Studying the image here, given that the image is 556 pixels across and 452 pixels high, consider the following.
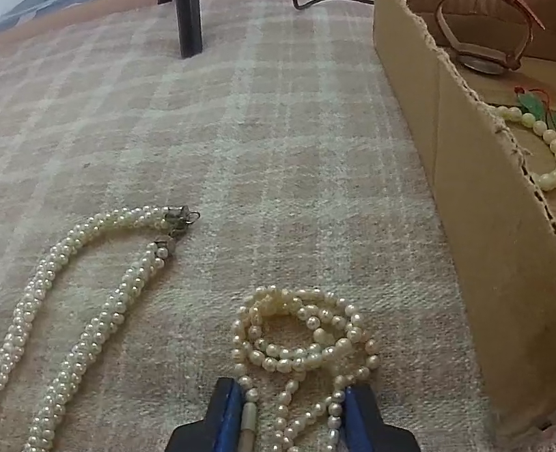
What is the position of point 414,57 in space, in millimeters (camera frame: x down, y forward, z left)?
(-67, 149, -52)

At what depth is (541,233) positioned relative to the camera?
7.1 cm

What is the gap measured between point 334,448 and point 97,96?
0.789 ft

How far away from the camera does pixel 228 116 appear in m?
0.21

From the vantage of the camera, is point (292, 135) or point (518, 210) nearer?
point (518, 210)

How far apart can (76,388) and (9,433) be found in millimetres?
33

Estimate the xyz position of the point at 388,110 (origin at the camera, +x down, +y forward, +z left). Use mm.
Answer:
(-59, 201, -55)

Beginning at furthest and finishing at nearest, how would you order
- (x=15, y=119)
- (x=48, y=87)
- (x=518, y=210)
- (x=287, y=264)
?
(x=48, y=87), (x=15, y=119), (x=287, y=264), (x=518, y=210)

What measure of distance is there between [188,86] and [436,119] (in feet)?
0.49

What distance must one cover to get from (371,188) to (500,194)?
77 millimetres

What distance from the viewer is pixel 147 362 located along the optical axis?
0.406 feet

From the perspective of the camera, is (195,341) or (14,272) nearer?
(195,341)

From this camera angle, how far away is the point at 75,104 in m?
0.24

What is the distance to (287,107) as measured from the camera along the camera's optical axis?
208 millimetres

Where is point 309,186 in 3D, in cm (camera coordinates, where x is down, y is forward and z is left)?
(-1.6, 16.8, -1.3)

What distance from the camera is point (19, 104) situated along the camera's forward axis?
10.15 inches

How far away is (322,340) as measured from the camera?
0.12 metres

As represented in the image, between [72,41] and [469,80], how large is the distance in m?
0.32

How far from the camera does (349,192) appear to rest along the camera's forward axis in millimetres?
165

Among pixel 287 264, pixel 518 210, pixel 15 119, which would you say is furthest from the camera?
pixel 15 119

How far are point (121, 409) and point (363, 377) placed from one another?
0.243ft

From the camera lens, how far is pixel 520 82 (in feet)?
0.70
